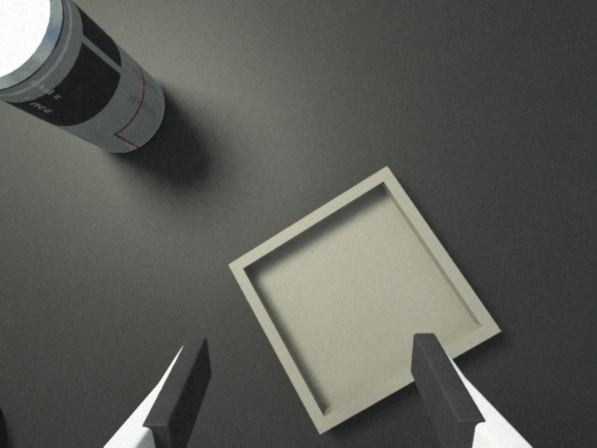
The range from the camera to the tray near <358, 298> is 24.0 centimetres.
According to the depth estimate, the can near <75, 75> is 20.0 centimetres from the camera.
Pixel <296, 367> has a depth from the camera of 22.8 centimetres.
